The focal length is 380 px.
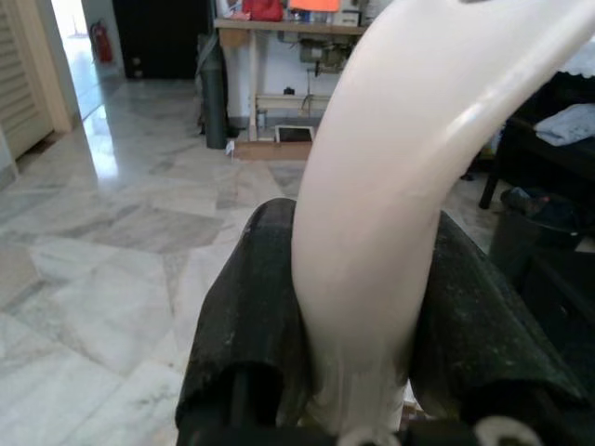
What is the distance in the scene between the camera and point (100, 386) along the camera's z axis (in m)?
0.922

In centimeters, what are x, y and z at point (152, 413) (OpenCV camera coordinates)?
(-33.5, 45.4, 87.7)

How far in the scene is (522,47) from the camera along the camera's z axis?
2.97 inches

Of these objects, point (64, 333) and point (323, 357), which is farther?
point (64, 333)

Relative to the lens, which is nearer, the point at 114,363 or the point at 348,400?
the point at 348,400

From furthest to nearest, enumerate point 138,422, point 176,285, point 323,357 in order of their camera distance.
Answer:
point 176,285
point 138,422
point 323,357

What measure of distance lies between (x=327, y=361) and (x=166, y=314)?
116.8cm

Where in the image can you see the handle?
(390, 187)

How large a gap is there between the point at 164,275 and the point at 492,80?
1317mm

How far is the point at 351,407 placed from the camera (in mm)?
67

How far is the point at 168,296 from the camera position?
3.918ft

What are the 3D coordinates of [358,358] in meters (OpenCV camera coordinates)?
(0.010, 0.023, 0.063)

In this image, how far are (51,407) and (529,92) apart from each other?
1108 mm

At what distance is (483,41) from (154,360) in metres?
1.083

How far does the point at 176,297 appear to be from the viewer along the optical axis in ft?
3.923

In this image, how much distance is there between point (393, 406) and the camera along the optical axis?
0.233ft

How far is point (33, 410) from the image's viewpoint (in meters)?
0.869

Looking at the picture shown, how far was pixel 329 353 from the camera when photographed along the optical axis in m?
0.063
